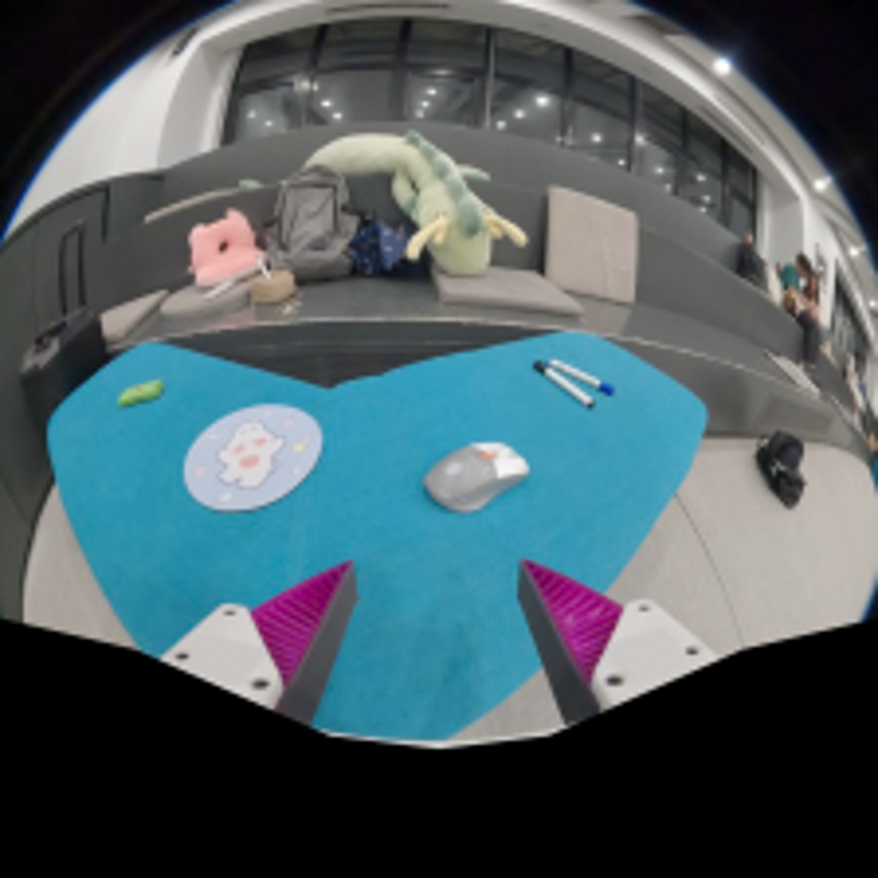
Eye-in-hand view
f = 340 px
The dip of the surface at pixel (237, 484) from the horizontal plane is 1°.
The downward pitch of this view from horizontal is 39°.
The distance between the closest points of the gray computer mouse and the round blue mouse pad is 14.1 centimeters.
